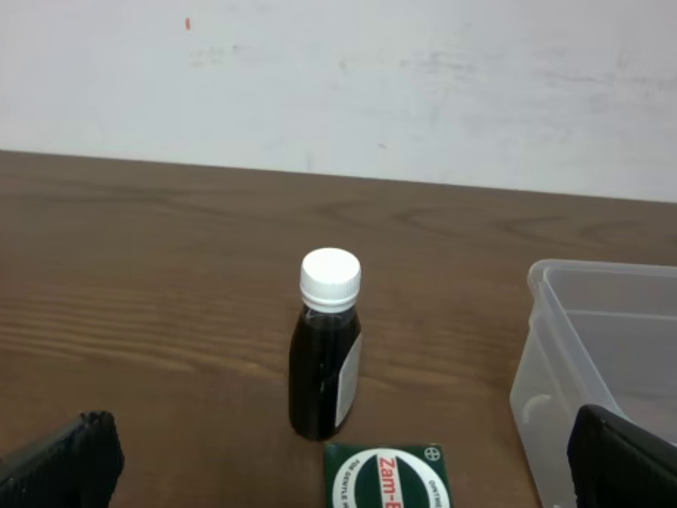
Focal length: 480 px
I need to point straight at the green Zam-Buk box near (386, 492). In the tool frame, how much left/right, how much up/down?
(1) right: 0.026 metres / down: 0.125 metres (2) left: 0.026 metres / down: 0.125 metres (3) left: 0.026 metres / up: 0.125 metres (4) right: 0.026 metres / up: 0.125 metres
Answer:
(1)
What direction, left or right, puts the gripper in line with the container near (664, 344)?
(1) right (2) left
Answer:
(1)
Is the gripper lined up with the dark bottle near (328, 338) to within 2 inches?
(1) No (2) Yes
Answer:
(1)
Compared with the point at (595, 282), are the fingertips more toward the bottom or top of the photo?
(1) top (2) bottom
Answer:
(2)
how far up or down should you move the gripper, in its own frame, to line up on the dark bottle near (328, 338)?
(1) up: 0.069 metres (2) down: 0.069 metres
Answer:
(2)
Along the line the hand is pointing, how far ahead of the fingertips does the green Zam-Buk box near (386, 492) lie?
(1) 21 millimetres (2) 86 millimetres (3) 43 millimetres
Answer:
(2)
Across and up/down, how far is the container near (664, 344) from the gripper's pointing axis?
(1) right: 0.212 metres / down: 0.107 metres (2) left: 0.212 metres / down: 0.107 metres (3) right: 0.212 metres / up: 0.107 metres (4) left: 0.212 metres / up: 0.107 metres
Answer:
(1)
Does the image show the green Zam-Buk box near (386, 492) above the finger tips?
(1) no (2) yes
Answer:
(1)
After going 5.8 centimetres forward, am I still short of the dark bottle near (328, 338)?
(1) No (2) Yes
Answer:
(2)
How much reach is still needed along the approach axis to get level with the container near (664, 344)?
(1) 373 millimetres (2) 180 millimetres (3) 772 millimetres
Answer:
(2)
